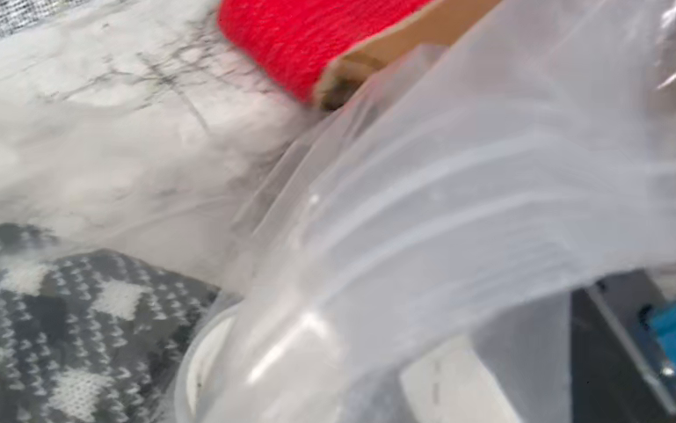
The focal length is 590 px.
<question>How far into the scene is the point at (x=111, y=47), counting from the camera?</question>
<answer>Roughly 0.395 m from the viewpoint.</answer>
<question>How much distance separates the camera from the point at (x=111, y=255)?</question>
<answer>0.279 m from the camera.</answer>
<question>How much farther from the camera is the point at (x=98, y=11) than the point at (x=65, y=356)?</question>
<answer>by 0.183 m</answer>
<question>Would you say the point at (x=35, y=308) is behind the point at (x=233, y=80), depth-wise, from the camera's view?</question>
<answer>No.</answer>
